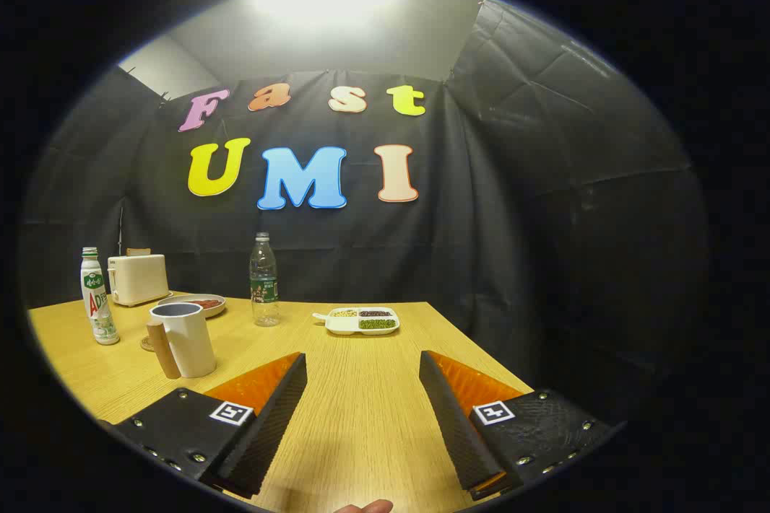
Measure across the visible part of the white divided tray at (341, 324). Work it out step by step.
Physical size ≈ 14.8 cm
Edge pixels: (324, 321), (399, 321)
Size in pixels = 399 - 324 = 75 px
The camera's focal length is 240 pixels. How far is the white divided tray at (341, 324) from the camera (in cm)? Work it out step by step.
Distance = focal length * physical size / size in pixels = 240 * 14.8 / 75 = 47.4 cm
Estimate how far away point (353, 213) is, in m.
0.85
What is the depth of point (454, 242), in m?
0.84
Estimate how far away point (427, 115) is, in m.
0.83
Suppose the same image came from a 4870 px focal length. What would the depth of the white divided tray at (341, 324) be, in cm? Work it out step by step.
Distance = focal length * physical size / size in pixels = 4870 * 14.8 / 75 = 961.0 cm
